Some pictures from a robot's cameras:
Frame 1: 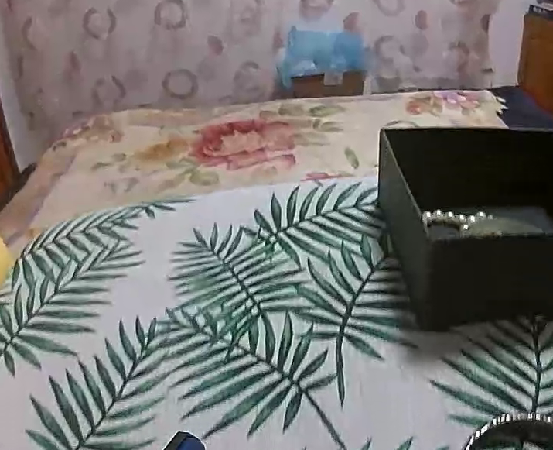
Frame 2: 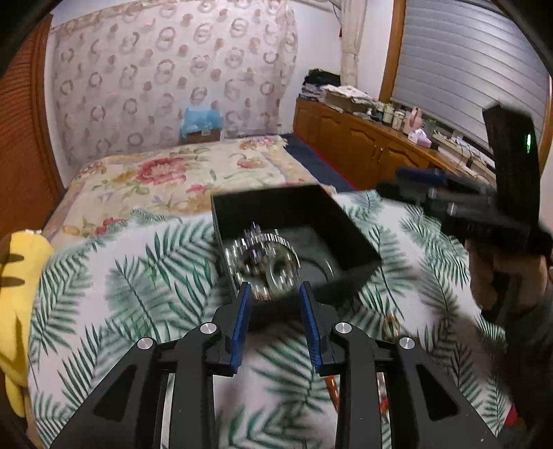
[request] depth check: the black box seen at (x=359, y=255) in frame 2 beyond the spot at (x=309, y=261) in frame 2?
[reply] No.
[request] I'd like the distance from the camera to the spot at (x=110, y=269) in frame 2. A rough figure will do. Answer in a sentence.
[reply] It's about 0.2 meters away.
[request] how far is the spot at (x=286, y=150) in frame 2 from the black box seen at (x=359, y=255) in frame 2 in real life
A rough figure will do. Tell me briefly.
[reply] Around 1.2 meters.
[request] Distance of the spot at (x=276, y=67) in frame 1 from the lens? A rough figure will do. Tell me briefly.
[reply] Roughly 2.1 meters from the viewpoint.
